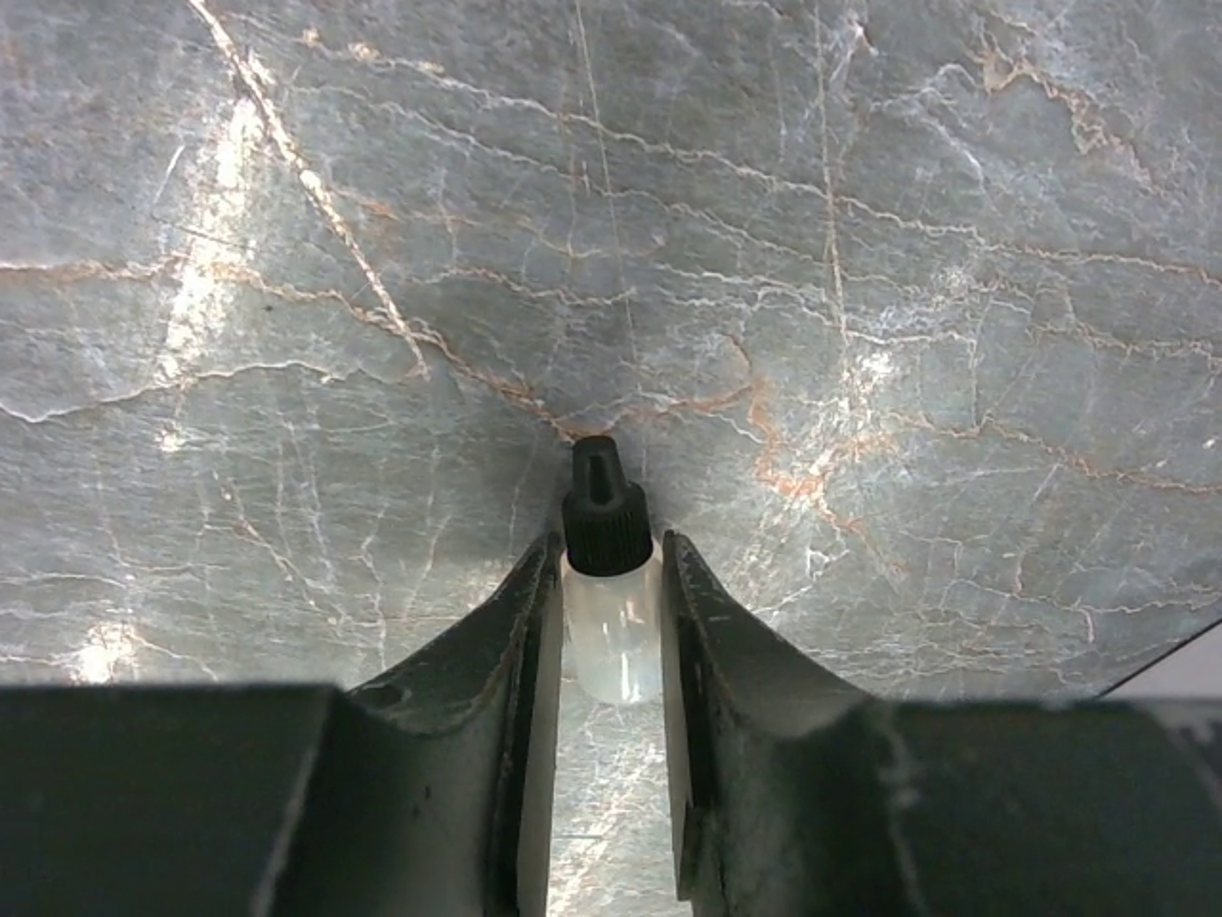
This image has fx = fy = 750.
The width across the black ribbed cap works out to 16 millimeters.
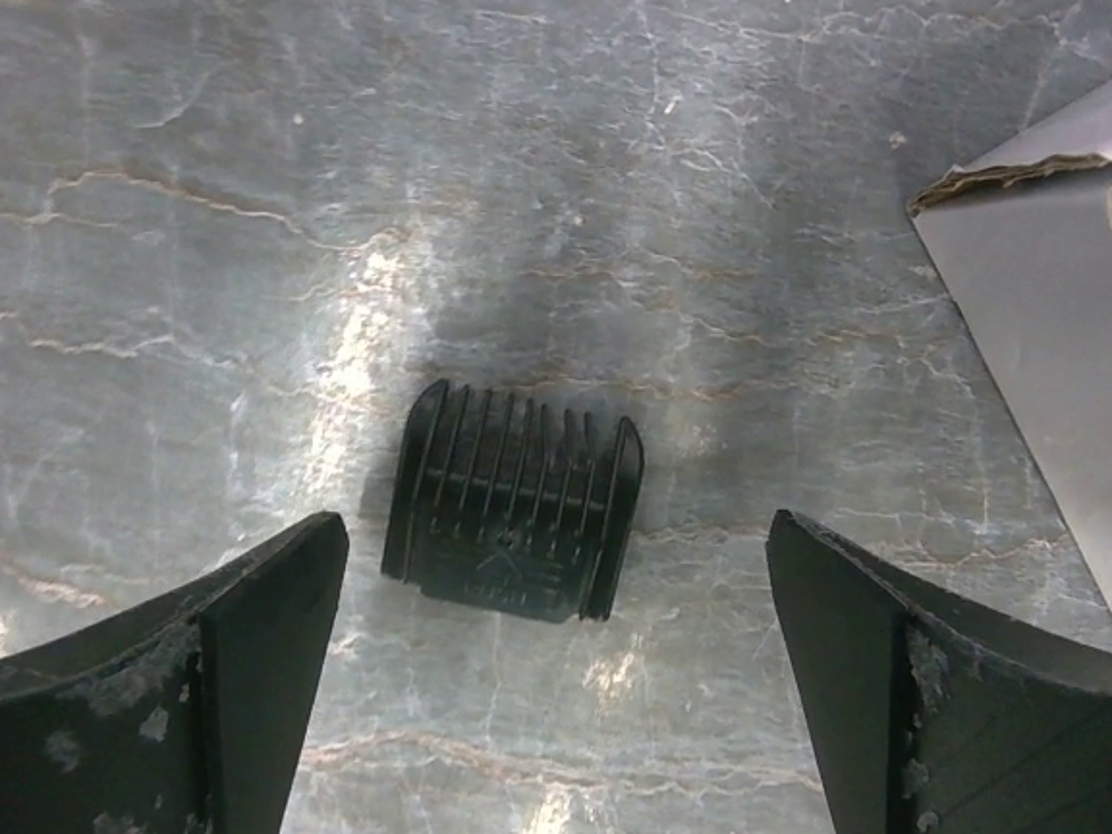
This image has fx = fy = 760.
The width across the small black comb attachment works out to 48 millimeters.
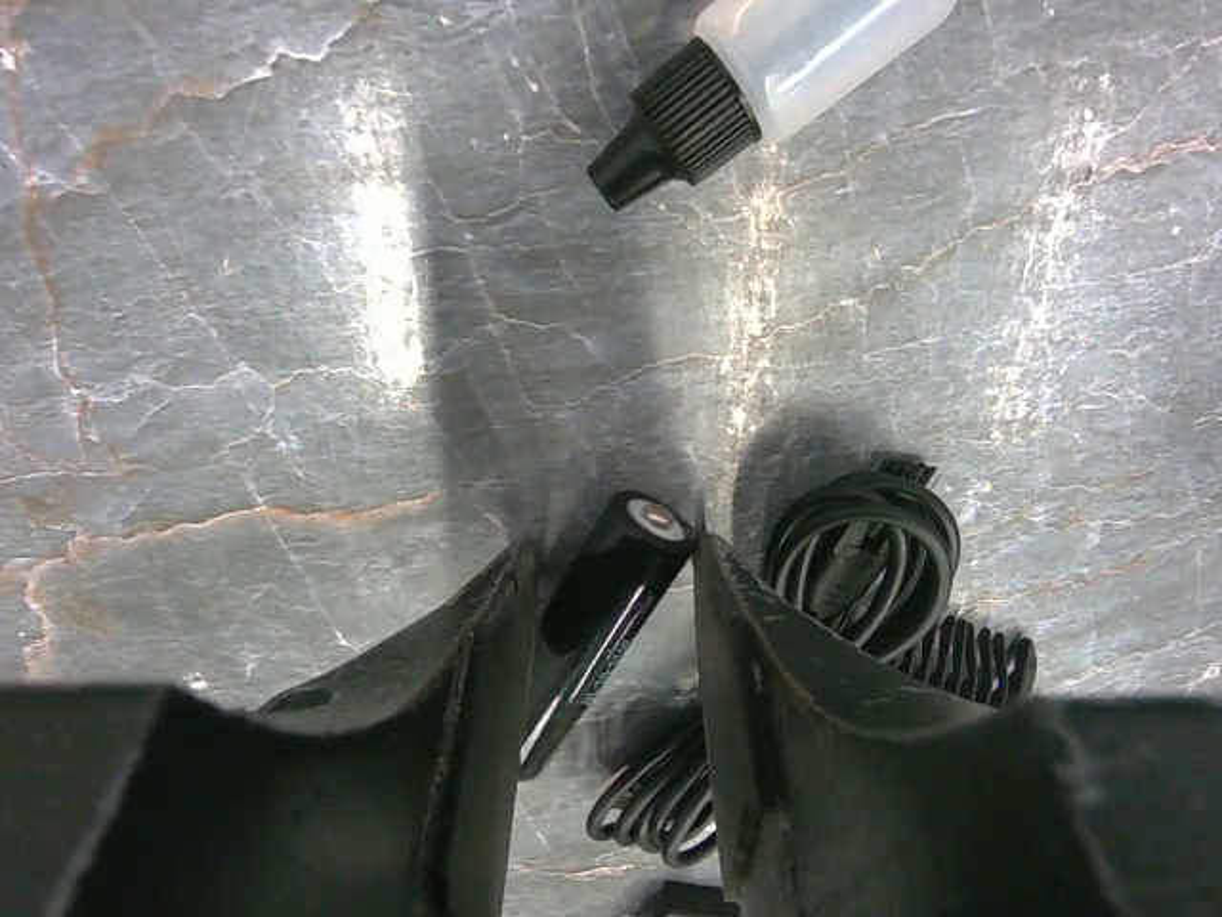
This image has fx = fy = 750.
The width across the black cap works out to 15 millimeters.
